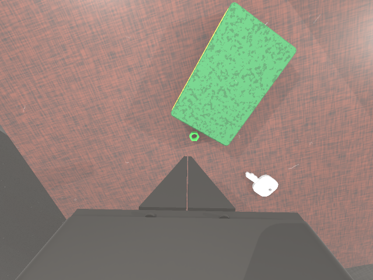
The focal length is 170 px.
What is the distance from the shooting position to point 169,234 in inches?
2.61

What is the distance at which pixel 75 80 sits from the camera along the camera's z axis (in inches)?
6.84

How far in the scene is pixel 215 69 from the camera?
148mm

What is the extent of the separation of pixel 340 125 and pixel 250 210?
147mm

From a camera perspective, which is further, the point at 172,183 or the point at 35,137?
the point at 35,137

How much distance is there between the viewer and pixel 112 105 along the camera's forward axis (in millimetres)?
183

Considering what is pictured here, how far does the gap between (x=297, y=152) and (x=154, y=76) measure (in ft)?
0.606

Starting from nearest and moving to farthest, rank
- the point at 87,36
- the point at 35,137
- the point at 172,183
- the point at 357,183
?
1. the point at 172,183
2. the point at 87,36
3. the point at 35,137
4. the point at 357,183

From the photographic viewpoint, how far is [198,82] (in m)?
0.151

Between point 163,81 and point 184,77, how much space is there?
0.072 feet

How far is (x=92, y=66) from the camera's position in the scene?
0.554ft

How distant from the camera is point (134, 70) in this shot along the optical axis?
170mm

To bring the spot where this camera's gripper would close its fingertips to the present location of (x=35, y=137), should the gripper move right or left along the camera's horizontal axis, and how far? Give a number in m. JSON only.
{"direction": "left", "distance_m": 0.174}

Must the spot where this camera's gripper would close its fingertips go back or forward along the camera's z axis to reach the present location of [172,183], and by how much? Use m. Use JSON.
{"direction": "back", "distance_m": 0.047}

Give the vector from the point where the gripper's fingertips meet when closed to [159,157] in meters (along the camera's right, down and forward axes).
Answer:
(-0.033, -0.001, 0.053)

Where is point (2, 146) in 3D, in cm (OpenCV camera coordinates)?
(-99.7, 3.3, 92.9)

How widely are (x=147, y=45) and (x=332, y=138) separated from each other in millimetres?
225

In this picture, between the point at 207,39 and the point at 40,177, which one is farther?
the point at 40,177

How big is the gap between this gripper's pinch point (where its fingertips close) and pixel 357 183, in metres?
0.231

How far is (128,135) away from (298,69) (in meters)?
0.191

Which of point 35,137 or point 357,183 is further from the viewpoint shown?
point 357,183

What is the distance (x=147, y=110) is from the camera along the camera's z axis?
0.606 feet

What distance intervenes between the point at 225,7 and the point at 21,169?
131.6 centimetres

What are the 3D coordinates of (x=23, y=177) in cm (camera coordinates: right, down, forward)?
(-94.7, 21.6, 100.0)

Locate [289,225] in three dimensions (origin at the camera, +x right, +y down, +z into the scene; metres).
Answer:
(0.043, 0.035, 0.071)

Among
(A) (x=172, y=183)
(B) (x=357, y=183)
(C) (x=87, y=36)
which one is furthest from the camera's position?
(B) (x=357, y=183)

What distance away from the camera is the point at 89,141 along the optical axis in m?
0.198
